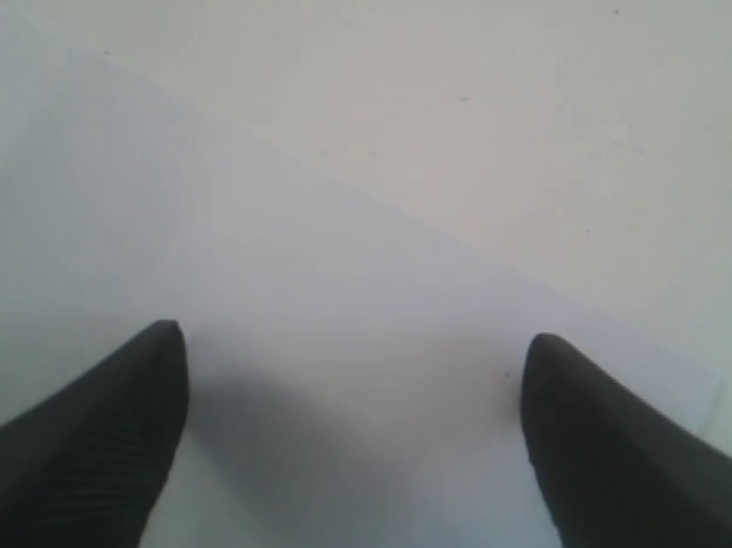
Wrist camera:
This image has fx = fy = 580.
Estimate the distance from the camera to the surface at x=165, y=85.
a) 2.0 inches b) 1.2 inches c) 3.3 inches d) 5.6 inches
d
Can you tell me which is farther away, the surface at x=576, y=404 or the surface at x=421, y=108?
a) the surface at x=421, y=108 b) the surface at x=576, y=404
a
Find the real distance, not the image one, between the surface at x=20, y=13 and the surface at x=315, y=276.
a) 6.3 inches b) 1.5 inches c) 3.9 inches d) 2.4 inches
c
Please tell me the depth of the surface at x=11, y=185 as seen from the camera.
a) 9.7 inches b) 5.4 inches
b
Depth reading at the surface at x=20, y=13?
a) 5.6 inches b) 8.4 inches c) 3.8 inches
a
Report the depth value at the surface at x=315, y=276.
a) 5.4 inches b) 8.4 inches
a
